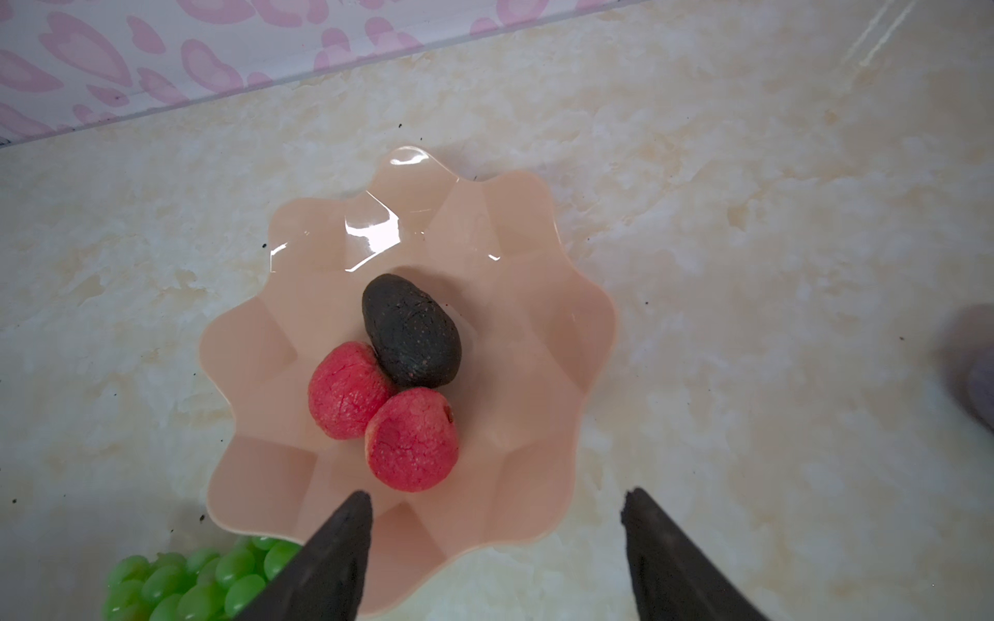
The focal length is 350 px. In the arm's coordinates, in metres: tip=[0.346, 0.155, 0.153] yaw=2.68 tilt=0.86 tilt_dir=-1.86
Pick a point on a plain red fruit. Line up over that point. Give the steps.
Plain red fruit: at (412, 441)
Going straight down, the gripper lands at: (524, 484)
Error right in the image ~ -0.057 m
Error up in the image ~ 0.020 m
Image right, in the arm's axes = (cos(yaw), sin(yaw)) = (cos(2.68), sin(2.68)) = (-0.895, 0.445)
Image up, in the arm's axes = (-sin(yaw), cos(yaw)) = (-0.445, -0.895)
Move = error right * image right + error up * image up = -0.057 * (-0.895, 0.445) + 0.020 * (-0.445, -0.895) = (0.042, -0.043) m
Target = tip + move = (0.346, 0.155) + (0.042, -0.043) = (0.388, 0.112) m
Distance to move = sqrt(0.042**2 + (-0.043)**2) = 0.060 m
Lined up before the move (within 0.02 m)? 0.060 >= 0.02, so no
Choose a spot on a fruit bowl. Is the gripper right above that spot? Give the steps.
Fruit bowl: at (467, 238)
Going straight down, the gripper lands at: (524, 484)
Error right in the image ~ -0.039 m
Error up in the image ~ 0.154 m
Image right, in the arm's axes = (cos(yaw), sin(yaw)) = (cos(2.68), sin(2.68)) = (-0.895, 0.445)
Image up, in the arm's axes = (-sin(yaw), cos(yaw)) = (-0.445, -0.895)
Move = error right * image right + error up * image up = -0.039 * (-0.895, 0.445) + 0.154 * (-0.445, -0.895) = (-0.034, -0.155) m
Target = tip + move = (0.346, 0.155) + (-0.034, -0.155) = (0.312, 0.000) m
Distance to move = sqrt((-0.034)**2 + (-0.155)**2) = 0.159 m
Lined up (within 0.02 m)? 0.159 >= 0.02, so no
